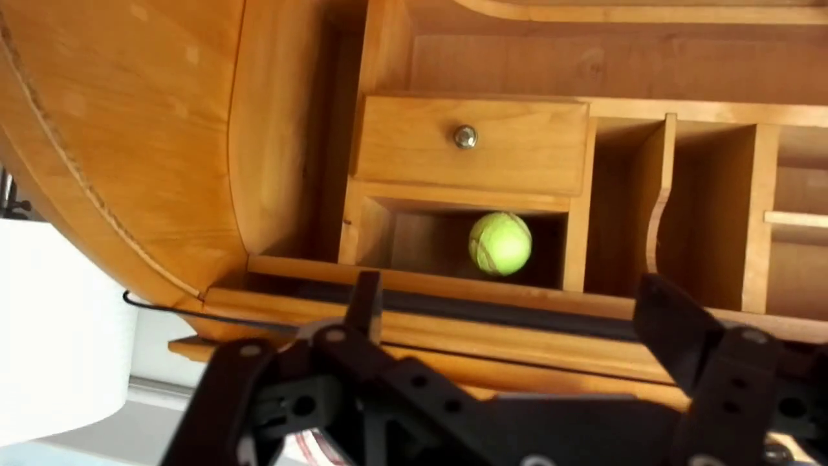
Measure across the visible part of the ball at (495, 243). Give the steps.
True size ≈ 6.2 cm
Opposite edges: (468, 240), (531, 248)
Size in the image = √((531 − 468)² + (248 − 240)²) = 64 px
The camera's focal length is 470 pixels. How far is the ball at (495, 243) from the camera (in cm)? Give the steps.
Depth = focal length × true size / size in the image = 470 × 6.2 / 64 = 45.5 cm
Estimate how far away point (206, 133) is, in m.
0.400
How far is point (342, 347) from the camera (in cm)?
11.0
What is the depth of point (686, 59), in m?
0.543
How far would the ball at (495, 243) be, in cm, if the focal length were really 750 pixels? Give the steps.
Depth = focal length × true size / size in the image = 750 × 6.2 / 64 = 72.7 cm
